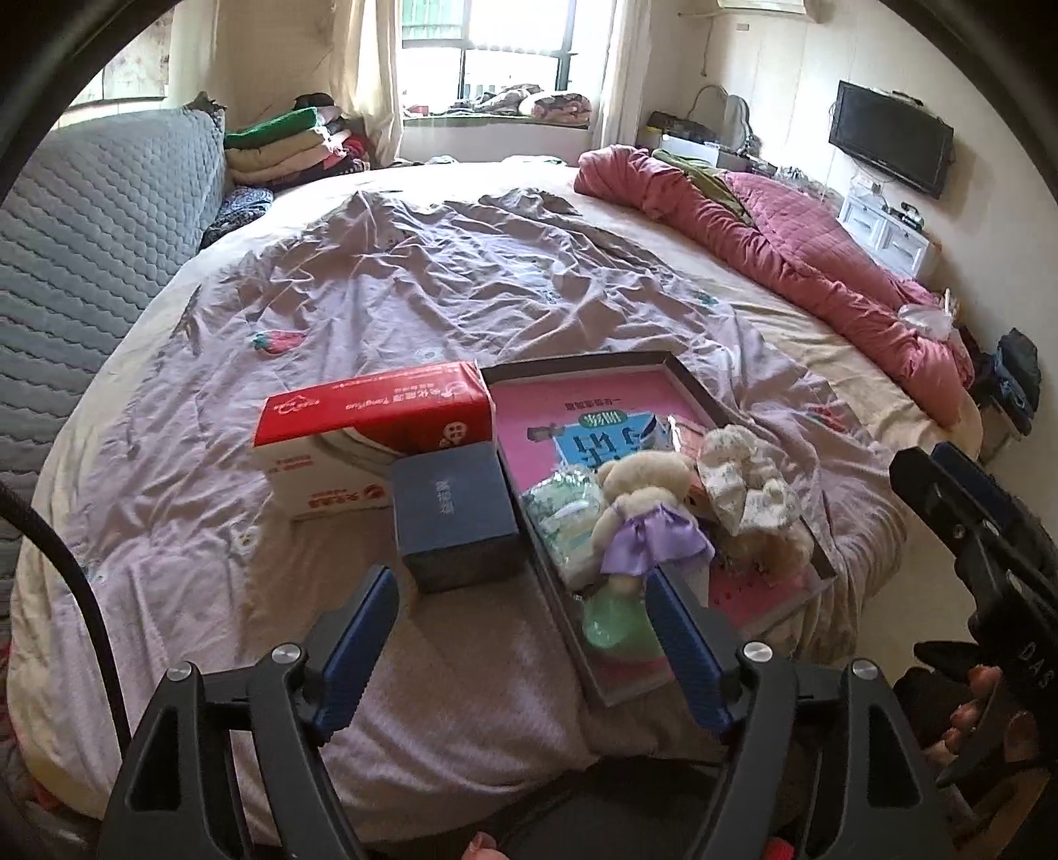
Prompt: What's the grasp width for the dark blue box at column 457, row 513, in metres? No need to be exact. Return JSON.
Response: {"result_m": 0.07}

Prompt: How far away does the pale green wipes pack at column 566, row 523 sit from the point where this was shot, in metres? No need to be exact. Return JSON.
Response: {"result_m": 0.25}

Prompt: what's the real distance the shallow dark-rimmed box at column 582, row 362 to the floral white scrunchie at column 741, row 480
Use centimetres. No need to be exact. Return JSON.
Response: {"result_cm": 21}

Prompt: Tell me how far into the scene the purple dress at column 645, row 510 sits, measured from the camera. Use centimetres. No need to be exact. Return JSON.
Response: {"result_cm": 22}

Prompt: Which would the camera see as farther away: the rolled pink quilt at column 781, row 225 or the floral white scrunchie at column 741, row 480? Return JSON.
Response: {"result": "rolled pink quilt"}

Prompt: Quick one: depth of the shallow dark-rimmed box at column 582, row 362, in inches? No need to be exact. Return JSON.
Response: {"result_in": 16}

